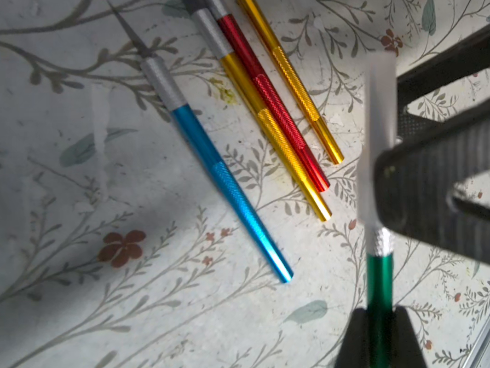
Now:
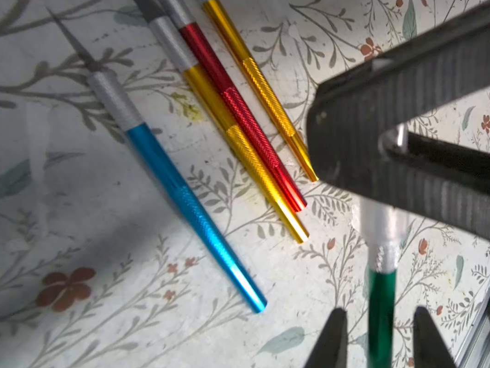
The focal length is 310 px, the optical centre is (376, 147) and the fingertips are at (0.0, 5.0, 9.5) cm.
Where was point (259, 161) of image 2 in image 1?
[286, 143]
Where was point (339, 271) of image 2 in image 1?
[360, 251]
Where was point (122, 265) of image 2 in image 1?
[168, 231]
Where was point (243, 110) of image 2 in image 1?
[272, 95]
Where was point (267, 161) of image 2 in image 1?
[294, 143]
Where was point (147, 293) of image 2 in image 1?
[188, 257]
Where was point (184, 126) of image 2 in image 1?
[220, 109]
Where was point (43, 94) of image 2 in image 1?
[104, 77]
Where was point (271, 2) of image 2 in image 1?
out of view
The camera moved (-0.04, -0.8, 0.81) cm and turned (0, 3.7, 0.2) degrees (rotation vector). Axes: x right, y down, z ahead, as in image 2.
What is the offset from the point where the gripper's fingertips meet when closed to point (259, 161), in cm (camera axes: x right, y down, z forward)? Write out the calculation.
In image 1: (286, 143)
Lens distortion: small
With the camera's turn undone = (286, 143) rotated by (0, -3.7, -0.2) degrees = (264, 143)
Parallax in y = 143 - 161 = -18 px
Pixels from centre = 143 - 147 = -4 px
Depth = (focal length * move down - pixels from centre * move ahead) / parallax = (310 * (-0.8) - (-4) * 0.81) / (-18) = (-248 - (-3.24)) / (-18) = -244.76 / (-18) = 13.6 cm
Right of the camera = (x - centre x) * depth / focal length = (259 - 376) * 13.6 / 310 = -5.1 cm
Down from the camera = (y - centre y) * depth / focal length = (161 - 147) * 13.6 / 310 = 0.6 cm
Offset = (right, down, depth) - fingertips = (-5.1, 0.6, 13.6) - (0.0, 5.0, 9.5) = (-5.1, -4.4, 4.1) cm
Between the fingers? no
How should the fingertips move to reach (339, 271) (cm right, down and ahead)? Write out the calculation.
In image 1: (360, 251)
Lens distortion: small
With the camera's turn undone = (360, 251) rotated by (0, -3.7, -0.2) degrees = (340, 252)
Parallax in y = 252 - 271 = -19 px
Pixels from centre = 252 - 147 = 105 px
Depth = (focal length * move down - pixels from centre * move ahead) / parallax = (310 * (-0.8) - 105 * 0.81) / (-19) = (-248 - 85.05) / (-19) = -333.05 / (-19) = 17.5 cm
Right of the camera: about -2.0 cm
Down from the camera: about 6.6 cm
Offset = (right, down, depth) - fingertips = (-2.0, 6.6, 17.5) - (0.0, 5.0, 9.5) = (-2.0, 1.6, 8.0) cm
Between the fingers? no
